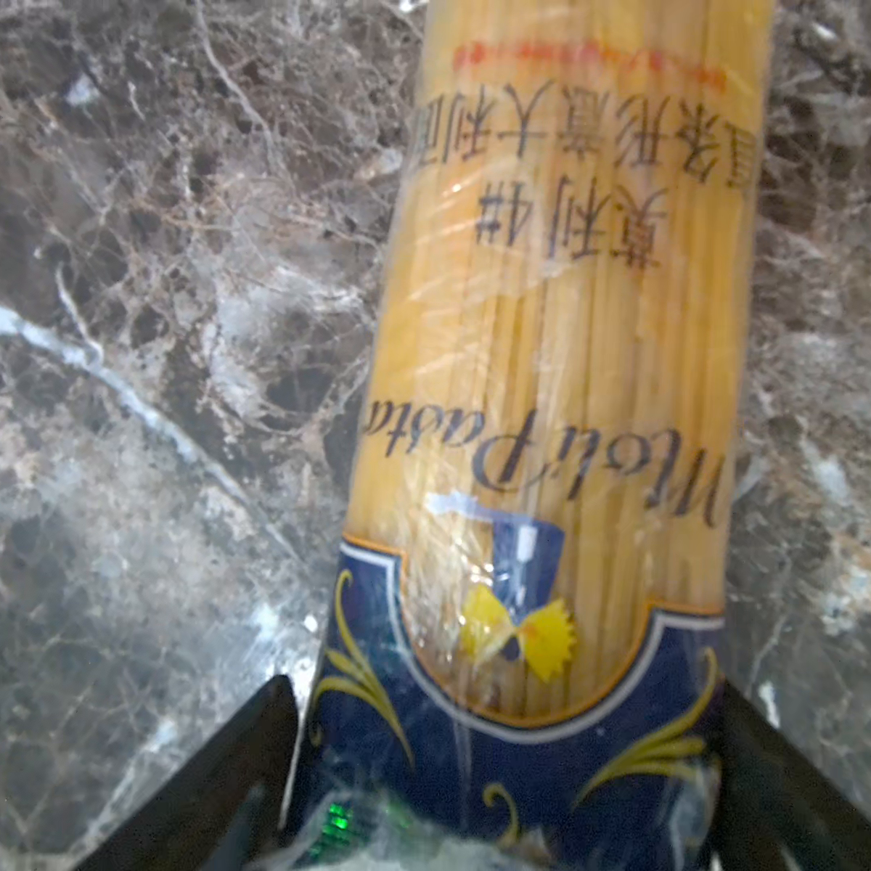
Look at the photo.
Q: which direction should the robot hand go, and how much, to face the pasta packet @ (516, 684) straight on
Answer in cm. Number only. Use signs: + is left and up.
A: -0.3, 3.1
